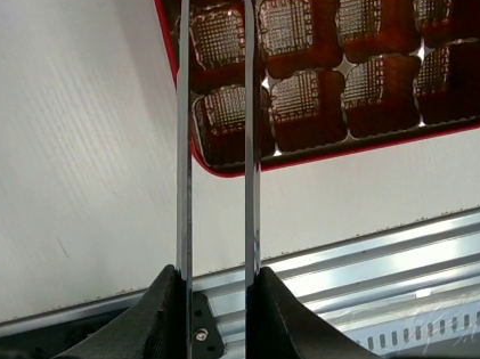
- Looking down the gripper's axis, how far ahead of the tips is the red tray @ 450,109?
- 144 millimeters
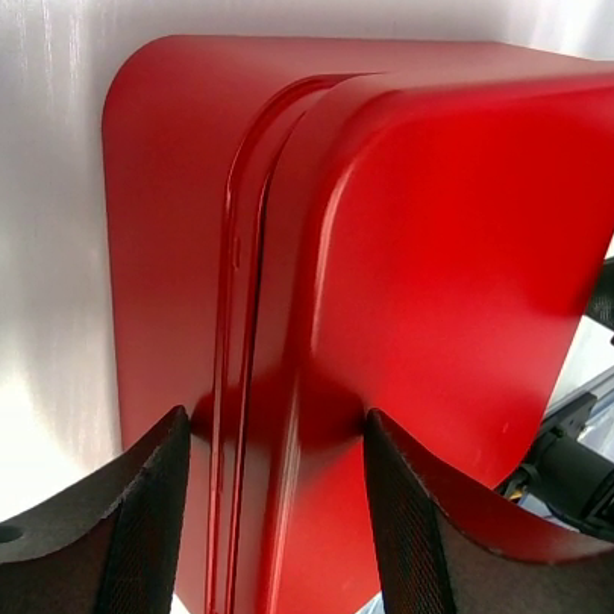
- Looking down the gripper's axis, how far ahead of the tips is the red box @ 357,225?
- 6 millimeters
